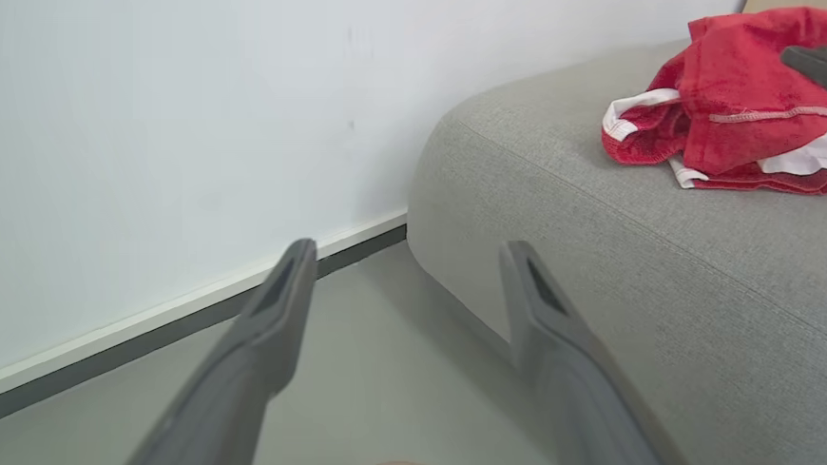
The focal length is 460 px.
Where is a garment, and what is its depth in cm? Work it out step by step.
Location: (731, 109)
Edges: (733, 14), (737, 189)
Size in the image = sqrt((737 - 733)^2 + (189 - 14)^2) = 175 px
Real size ≈ 15.4 cm
Distance = focal length * real size / size in the image = 460 * 15.4 / 175 = 40.5 cm
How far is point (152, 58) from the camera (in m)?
0.451
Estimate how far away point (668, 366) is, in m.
0.403
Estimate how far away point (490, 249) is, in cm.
52.5
